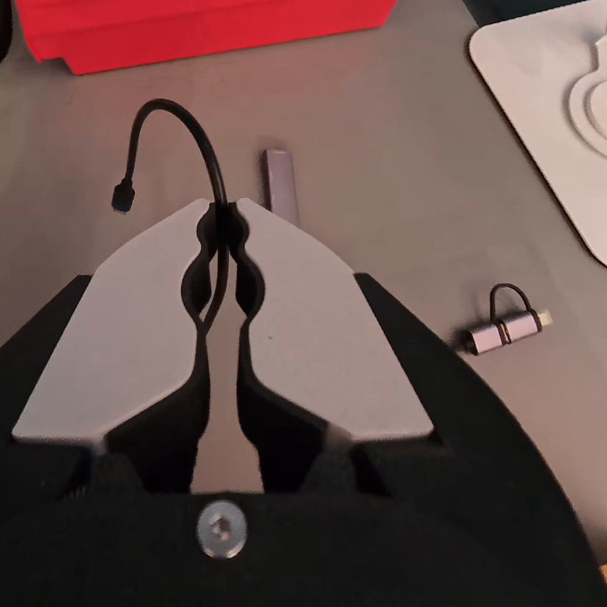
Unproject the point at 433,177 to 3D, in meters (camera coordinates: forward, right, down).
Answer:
(0.334, 0.094, -0.100)

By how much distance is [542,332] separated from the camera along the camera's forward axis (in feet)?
1.072

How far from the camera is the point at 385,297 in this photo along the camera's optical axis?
0.096 m

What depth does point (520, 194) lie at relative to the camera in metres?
0.344

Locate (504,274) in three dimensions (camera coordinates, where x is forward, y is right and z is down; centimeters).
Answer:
(33.0, 13.4, -2.6)

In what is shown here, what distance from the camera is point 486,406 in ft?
0.259

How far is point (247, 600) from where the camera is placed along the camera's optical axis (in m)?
0.050

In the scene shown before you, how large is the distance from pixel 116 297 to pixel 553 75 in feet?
1.359

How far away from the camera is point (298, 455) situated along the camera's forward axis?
0.076m

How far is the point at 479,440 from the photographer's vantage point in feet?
0.242

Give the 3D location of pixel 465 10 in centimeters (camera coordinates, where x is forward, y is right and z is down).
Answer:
(37.0, 14.0, -26.2)

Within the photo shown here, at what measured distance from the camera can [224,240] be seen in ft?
0.446

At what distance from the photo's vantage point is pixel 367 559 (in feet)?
0.182
